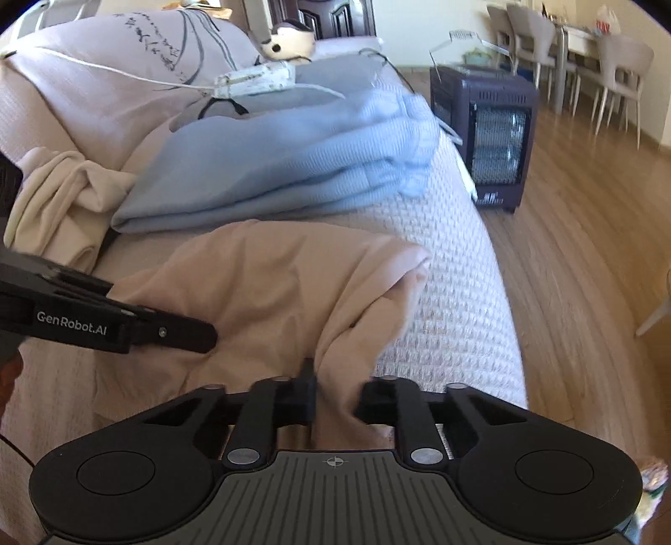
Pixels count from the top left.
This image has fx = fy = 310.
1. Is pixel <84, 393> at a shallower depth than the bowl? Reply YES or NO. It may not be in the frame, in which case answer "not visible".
not visible
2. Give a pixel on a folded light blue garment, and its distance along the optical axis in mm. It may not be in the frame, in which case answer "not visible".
<293, 167>, 230 mm
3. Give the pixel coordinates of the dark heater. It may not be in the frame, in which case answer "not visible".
<490, 138>
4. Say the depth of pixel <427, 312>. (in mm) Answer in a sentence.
I'd estimate 197 mm.
